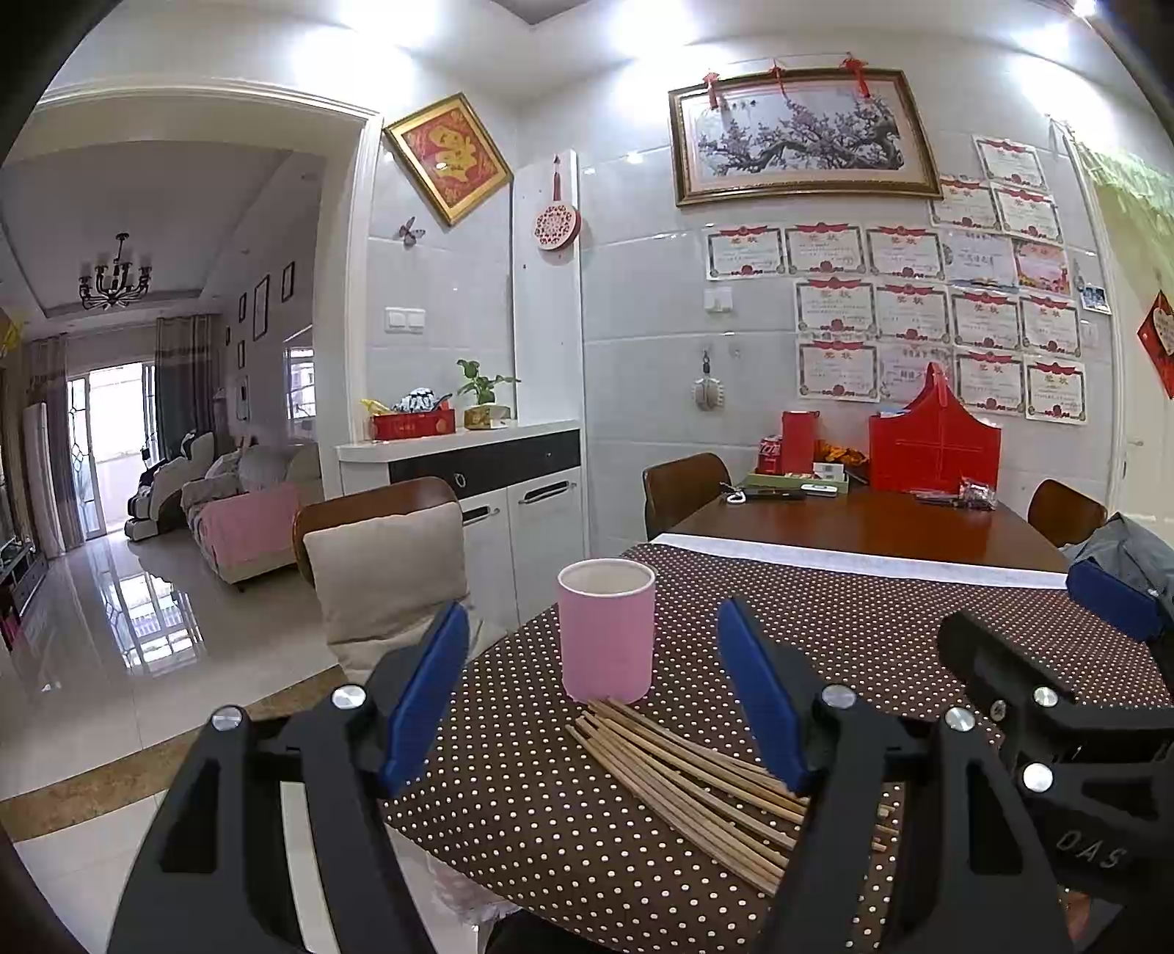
[request] If the robot collected items in top-down order as shown in the photo, which of the pink cup or the painting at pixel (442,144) would be collected earlier? Answer in JSON.
[reply] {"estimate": "the painting"}
[request] Of the pink cup and the painting, is the pink cup the one that isn't nearer the camera? Answer in JSON.
[reply] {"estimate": "no"}
